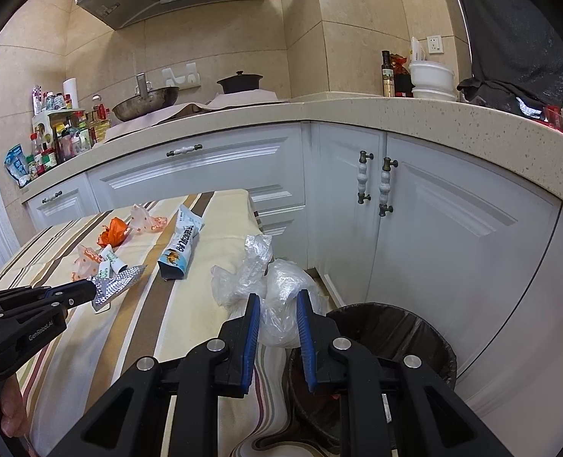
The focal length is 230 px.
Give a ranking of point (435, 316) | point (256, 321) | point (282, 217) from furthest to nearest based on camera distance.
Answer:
point (282, 217) > point (435, 316) > point (256, 321)

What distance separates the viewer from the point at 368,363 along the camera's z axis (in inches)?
2.54

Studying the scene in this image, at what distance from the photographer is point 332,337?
8.3cm

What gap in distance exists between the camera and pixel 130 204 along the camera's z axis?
0.692 m

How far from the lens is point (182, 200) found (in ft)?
1.519

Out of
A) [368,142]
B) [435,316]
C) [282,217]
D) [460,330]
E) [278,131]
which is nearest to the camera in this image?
[460,330]

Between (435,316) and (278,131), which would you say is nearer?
(435,316)

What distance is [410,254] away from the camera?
1.273 ft

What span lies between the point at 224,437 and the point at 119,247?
0.320 metres

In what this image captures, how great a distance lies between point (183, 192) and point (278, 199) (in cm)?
33.8

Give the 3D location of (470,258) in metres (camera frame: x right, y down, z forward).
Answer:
(0.267, 0.037, 0.246)

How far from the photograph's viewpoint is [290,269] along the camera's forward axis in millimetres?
139

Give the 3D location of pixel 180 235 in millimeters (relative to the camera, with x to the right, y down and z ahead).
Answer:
(-124, 8, 267)

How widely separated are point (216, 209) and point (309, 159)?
48.8 centimetres

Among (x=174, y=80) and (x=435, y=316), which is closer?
(x=435, y=316)

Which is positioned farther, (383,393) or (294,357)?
(294,357)

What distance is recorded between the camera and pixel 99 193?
0.640 meters

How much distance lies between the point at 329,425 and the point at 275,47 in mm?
1514

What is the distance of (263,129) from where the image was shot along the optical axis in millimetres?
704

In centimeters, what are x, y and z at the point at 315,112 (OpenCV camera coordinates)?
(9.9, -34.1, 61.9)

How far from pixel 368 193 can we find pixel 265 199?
422 mm

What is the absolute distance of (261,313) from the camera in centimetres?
12.4

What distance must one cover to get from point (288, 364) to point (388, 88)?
2.977 feet
